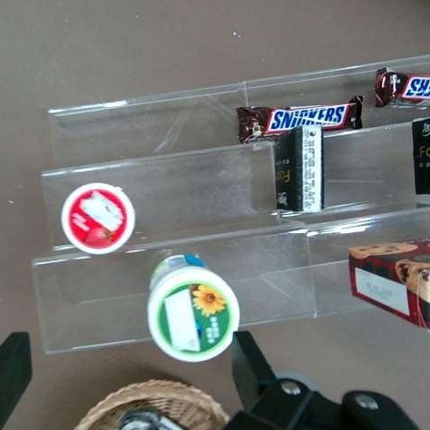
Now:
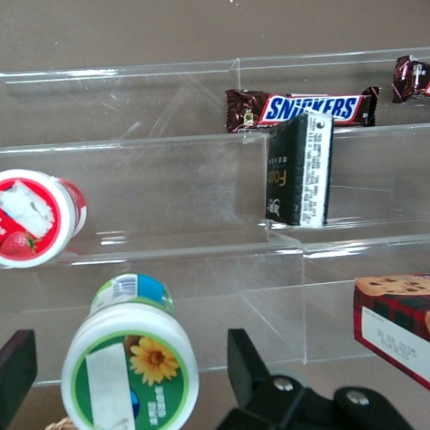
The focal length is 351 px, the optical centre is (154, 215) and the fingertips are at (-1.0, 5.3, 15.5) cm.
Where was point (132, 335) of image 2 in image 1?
[193, 284]
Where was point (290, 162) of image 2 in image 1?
[292, 163]
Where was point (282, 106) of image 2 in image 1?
[283, 118]
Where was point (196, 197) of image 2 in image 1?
[220, 196]
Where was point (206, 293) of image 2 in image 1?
[235, 266]
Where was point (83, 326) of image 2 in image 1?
[158, 282]
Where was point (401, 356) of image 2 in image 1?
[383, 298]
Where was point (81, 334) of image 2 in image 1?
[159, 286]
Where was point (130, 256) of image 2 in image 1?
[176, 242]
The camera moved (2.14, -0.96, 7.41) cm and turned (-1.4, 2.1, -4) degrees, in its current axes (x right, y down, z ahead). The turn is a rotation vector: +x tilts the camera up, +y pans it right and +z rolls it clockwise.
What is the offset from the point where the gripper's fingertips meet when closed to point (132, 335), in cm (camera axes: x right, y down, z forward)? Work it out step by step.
Match in image 1: (193, 284)
Lens distortion: small
Corrected for the turn = (193, 284) rotated by (1.4, -2.1, 4) degrees = (175, 277)
Shift in y = 277 - 335 = -58 px
Pixels from centre = 277 - 215 = 62 px
Depth = (focal length · move down - pixels from centre · move ahead) / shift = (351 · (-0.96) - 62 · 7.41) / (-58) = (-336.96 - 459.42) / (-58) = -796.38 / (-58) = 13.7 cm
Right of the camera = (x - centre x) · depth / focal length = (132 - 154) · 13.7 / 351 = -0.9 cm
Down from the camera = (y - centre y) · depth / focal length = (335 - 215) · 13.7 / 351 = 4.7 cm
Offset = (right, down, depth) - fingertips = (-0.9, 4.7, 13.7) - (-1.0, 5.3, 15.5) = (0.1, -0.6, -1.8) cm
Between the fingers? yes
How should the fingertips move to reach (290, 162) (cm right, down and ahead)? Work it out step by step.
Match in image 1: (292, 163)
Lens distortion: small
Corrected for the turn = (292, 163) rotated by (1.4, -2.1, 4) degrees = (281, 164)
Shift in x = 281 - 290 = -9 px, too small to triangulate
Depth by eye ≈ 23.2 cm
Right of the camera = (x - centre x) · depth / focal length = (290 - 154) · 23.2 / 351 = 9.0 cm
Down from the camera = (y - centre y) · depth / focal length = (162 - 215) · 23.2 / 351 = -3.5 cm
Offset = (right, down, depth) - fingertips = (9.0, -3.5, 23.2) - (-1.0, 5.3, 15.5) = (10.0, -8.8, 7.7) cm
Between the fingers? no
